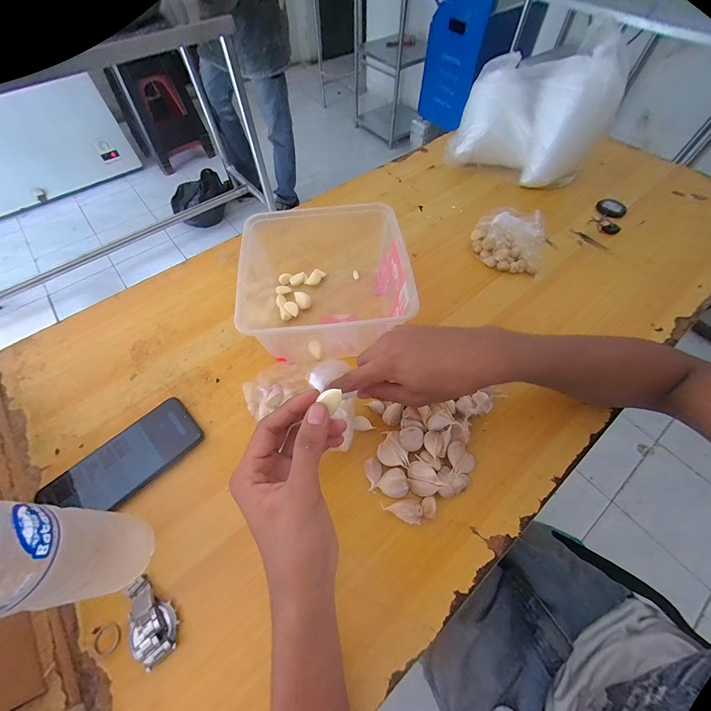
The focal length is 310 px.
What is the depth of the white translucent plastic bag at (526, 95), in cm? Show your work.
Edge pixels: (445, 158), (615, 23)
True span across the line of sight ≈ 38.6 cm
Span in the image = sqrt((615 - 445)^2 + (158 - 23)^2) = 217 px
Distance = focal length * true span / span in the image = 310 * 38.6 / 217 = 55.1 cm
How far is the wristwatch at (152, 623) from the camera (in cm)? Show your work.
Edge pixels: (143, 575), (149, 671)
True span across the line of sight ≈ 8.5 cm
Span in the image = sqrt((149 - 143)^2 + (671 - 575)^2) = 96 px
Distance = focal length * true span / span in the image = 310 * 8.5 / 96 = 27.4 cm
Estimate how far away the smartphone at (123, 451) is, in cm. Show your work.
Edge pixels: (37, 503), (181, 401)
True span across the line of sight ≈ 19.7 cm
Span in the image = sqrt((181 - 37)^2 + (503 - 401)^2) = 176 px
Distance = focal length * true span / span in the image = 310 * 19.7 / 176 = 34.7 cm
